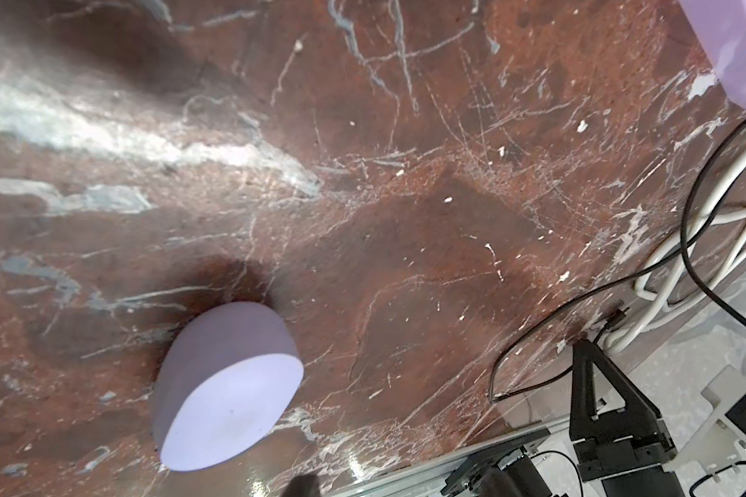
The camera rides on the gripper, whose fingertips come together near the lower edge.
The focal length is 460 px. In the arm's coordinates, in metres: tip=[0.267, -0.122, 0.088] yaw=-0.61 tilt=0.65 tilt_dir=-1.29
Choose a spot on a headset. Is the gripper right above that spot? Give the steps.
Headset: pixel (226, 388)
Going straight down, the gripper lands at: (265, 233)
Offset right in the picture ≈ -0.028 m
Offset up in the picture ≈ -0.027 m
Picture right, in the arm's axes = (cos(yaw), sin(yaw)) = (cos(-0.61), sin(-0.61)) = (0.820, -0.573)
Picture up, in the arm's axes = (-sin(yaw), cos(yaw)) = (0.573, 0.820)
Move = offset right * picture right + offset up * picture up = -0.028 * (0.820, -0.573) + (-0.027) * (0.573, 0.820) = (-0.038, -0.006) m
Target = tip + move = (0.267, -0.122) + (-0.038, -0.006) = (0.229, -0.128) m
Distance to move = sqrt((-0.038)^2 + (-0.006)^2) = 0.038 m
Lined up (within 0.02 m)? 0.038 >= 0.02, so no
